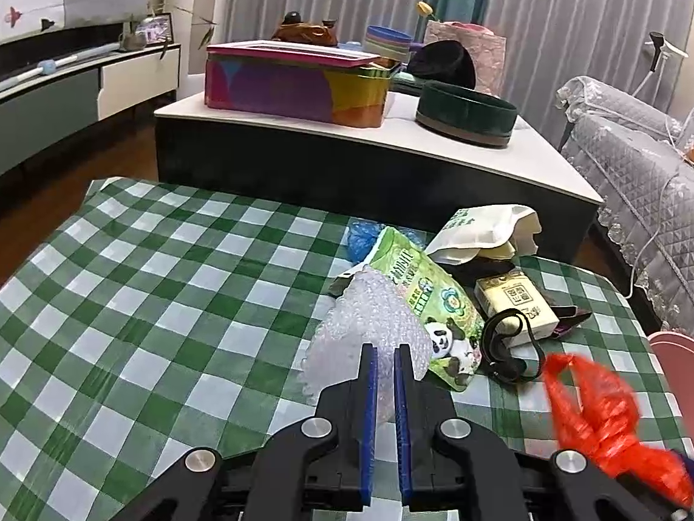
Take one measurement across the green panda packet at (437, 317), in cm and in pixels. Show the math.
True size ≈ 13.5 cm
Edges: (379, 234), (475, 371)
Size in pixels = √((475 - 379)² + (371 - 234)²) = 167 px
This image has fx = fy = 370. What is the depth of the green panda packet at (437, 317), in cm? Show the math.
Distance = focal length · true size / size in pixels = 370 · 13.5 / 167 = 29.9 cm
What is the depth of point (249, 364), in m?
0.25
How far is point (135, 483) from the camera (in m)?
0.16
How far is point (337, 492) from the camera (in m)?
0.06
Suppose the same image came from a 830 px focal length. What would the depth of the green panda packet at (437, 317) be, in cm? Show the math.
Distance = focal length · true size / size in pixels = 830 · 13.5 / 167 = 67.1 cm
